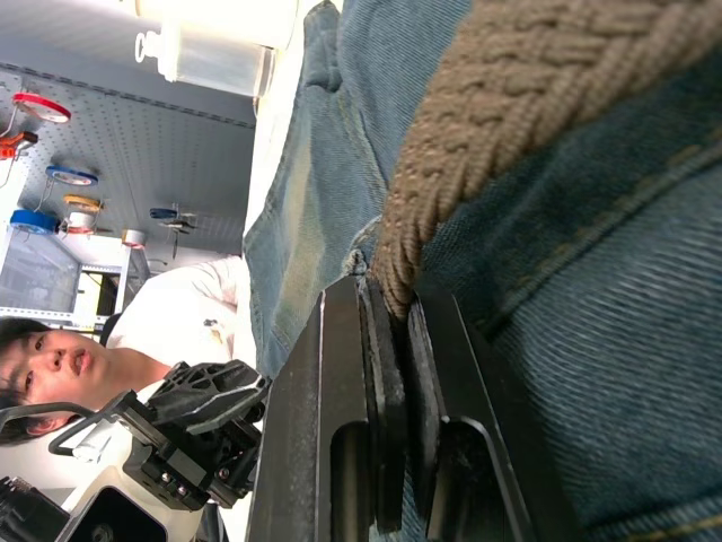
The camera is separated from the person at (69, 361) by 0.832 m.
The distance of the surface at (681, 190) from the person at (69, 361) is about 0.989 m.
Looking through the camera, the braided belt at (496, 125) is about 0.062 m away.
Of the surface at (36, 344) and the surface at (681, 190), the one in front from the camera's view is the surface at (681, 190).
The surface at (659, 418) appears at a camera distance of 0.067 m.
